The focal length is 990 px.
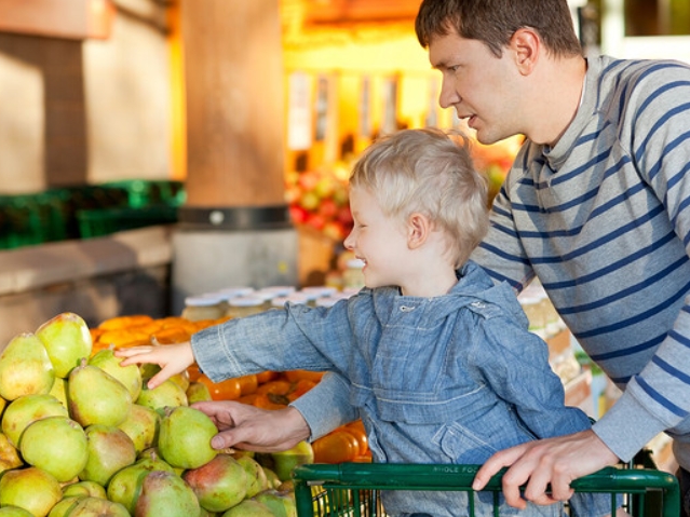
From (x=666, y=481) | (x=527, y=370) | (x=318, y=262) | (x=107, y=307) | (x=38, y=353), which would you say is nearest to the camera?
(x=666, y=481)

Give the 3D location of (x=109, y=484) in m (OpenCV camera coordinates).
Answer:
(-0.46, 0.44, 1.94)

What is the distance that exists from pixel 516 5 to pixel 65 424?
1191 mm

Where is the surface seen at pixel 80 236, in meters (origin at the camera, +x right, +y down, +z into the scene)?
(-2.46, -0.20, 9.20)

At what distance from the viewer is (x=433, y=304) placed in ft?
5.89

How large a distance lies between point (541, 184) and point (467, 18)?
16.0 inches

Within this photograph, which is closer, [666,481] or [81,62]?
[666,481]

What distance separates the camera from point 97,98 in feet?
37.3

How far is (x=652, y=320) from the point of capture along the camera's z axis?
1.93 m

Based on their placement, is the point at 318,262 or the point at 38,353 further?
the point at 318,262

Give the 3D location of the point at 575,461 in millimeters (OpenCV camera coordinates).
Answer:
(355, 313, 1529)

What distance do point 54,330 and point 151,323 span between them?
100 cm

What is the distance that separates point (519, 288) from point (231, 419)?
2.42 feet

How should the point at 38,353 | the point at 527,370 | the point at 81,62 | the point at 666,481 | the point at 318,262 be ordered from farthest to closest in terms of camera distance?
the point at 81,62 → the point at 318,262 → the point at 38,353 → the point at 527,370 → the point at 666,481

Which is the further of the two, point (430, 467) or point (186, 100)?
point (186, 100)

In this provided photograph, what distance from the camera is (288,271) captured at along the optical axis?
236 inches

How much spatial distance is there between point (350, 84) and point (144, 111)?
2.99 metres

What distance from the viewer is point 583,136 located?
2004 mm

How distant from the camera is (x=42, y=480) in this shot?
6.00 feet

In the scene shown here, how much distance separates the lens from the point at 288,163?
11.3 m

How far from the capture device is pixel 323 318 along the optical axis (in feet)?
6.73

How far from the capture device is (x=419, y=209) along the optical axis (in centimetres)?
178

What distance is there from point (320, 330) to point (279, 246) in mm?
3932
